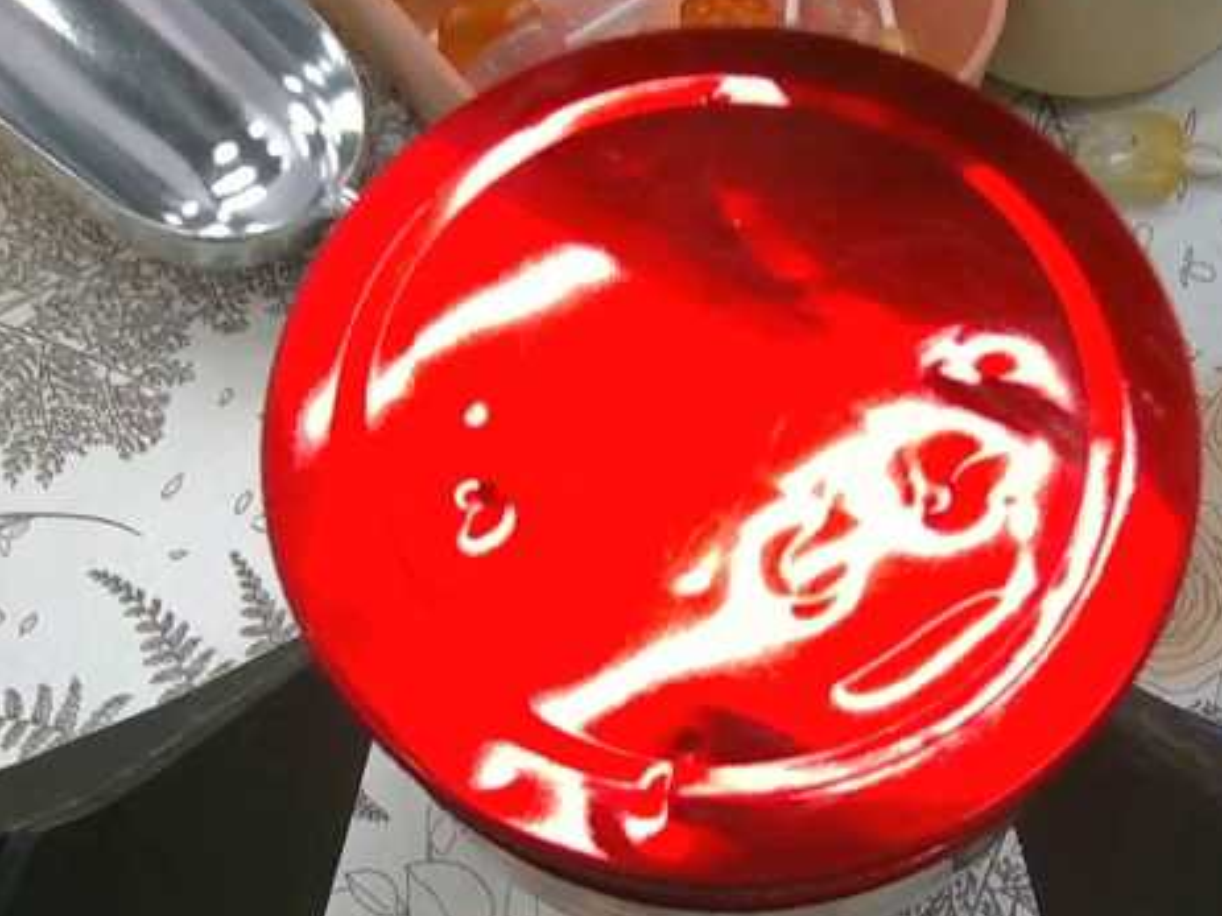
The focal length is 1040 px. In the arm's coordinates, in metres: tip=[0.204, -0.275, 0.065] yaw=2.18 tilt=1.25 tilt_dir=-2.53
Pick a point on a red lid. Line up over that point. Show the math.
Red lid: at (729, 423)
Spot straight below the gripper: (679, 649)
Gap right in the image ≈ 0.005 m
Gap up in the image ≈ -0.003 m
Image right, in the arm's axes = (cos(yaw), sin(yaw)) = (cos(2.18), sin(2.18)) = (-0.572, 0.820)
Image up, in the arm's axes = (-sin(yaw), cos(yaw)) = (-0.820, -0.572)
Move = gap right · image right + gap up · image up = 0.005 · (-0.572, 0.820) + (-0.003) · (-0.820, -0.572) = (0.000, 0.006) m
Goal = tip + move = (0.204, -0.275) + (0.000, 0.006) = (0.204, -0.269) m
Distance to move = √(0.000² + 0.006²) = 0.006 m
Lined up to begin with (within 0.02 m)? 0.006 < 0.02, so yes
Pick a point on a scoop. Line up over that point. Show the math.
Scoop: at (167, 80)
Spot straight below the gripper: (679, 649)
Gap right in the image ≈ -0.104 m
Gap up in the image ≈ 0.120 m
Image right, in the arm's axes = (cos(yaw), sin(yaw)) = (cos(2.18), sin(2.18)) = (-0.572, 0.820)
Image up, in the arm's axes = (-sin(yaw), cos(yaw)) = (-0.820, -0.572)
Move = gap right · image right + gap up · image up = -0.104 · (-0.572, 0.820) + 0.120 · (-0.820, -0.572) = (-0.039, -0.154) m
Goal = tip + move = (0.204, -0.275) + (-0.039, -0.154) = (0.165, -0.429) m
Distance to move = √((-0.039)² + (-0.154)²) = 0.159 m
Lined up to begin with (within 0.02 m)? 0.159 ≥ 0.02, so no
